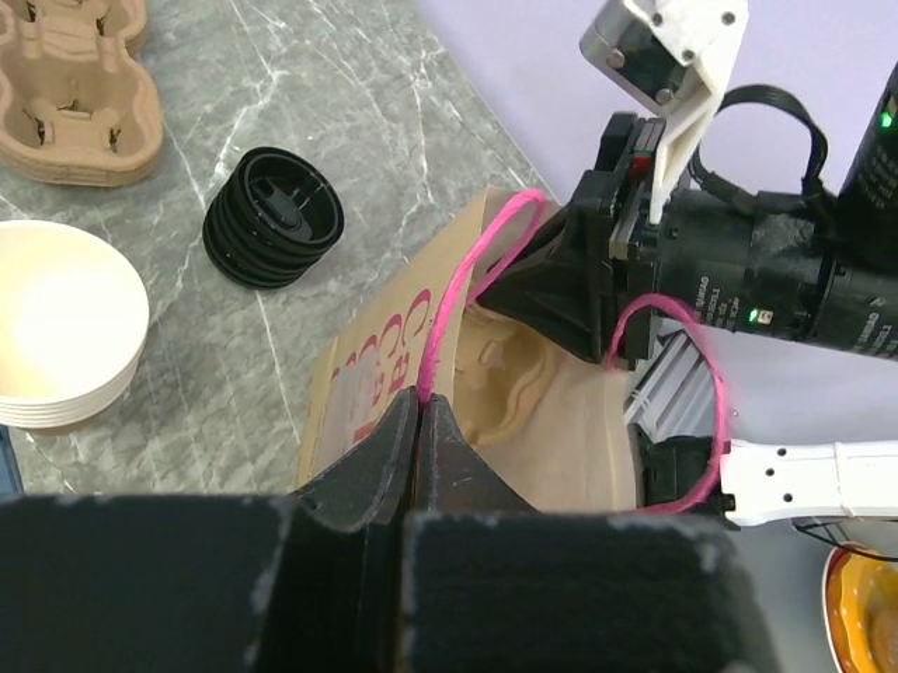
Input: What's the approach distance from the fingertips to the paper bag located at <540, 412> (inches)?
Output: 3
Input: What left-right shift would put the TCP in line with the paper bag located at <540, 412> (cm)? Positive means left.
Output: -6
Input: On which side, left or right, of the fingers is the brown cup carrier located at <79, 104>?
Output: left
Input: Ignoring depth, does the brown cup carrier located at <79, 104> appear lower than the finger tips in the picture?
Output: no
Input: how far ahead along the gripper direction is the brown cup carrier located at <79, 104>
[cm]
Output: 32
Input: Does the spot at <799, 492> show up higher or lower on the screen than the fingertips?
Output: lower
